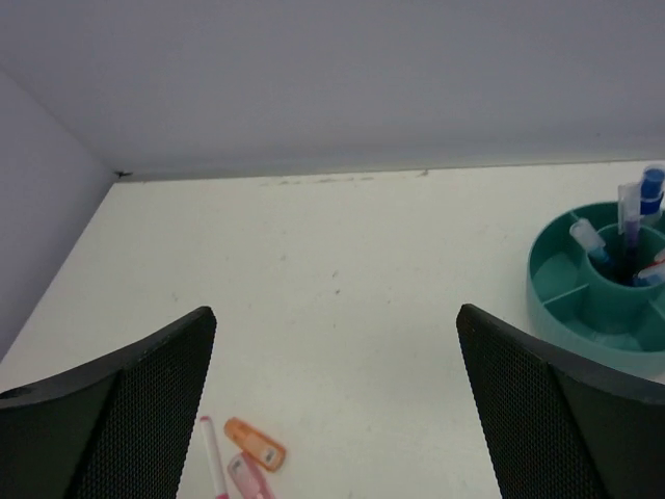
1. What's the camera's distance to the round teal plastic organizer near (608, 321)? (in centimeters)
36.4
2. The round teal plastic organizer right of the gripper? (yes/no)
yes
